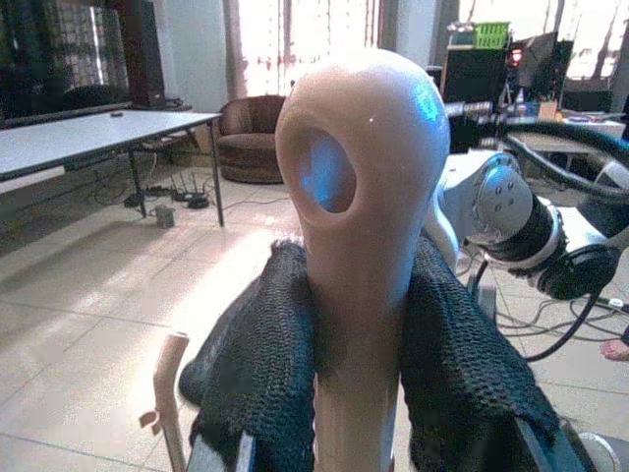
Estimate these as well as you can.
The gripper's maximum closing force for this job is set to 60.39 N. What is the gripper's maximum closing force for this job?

The maximum closing force is 60.39 N.

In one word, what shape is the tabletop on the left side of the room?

Rectangular

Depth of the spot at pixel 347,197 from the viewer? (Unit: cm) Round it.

7 cm

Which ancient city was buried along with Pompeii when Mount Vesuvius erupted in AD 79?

Herculaneum was buried along with Pompeii in that eruption.

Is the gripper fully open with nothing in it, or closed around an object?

Closed around an object.

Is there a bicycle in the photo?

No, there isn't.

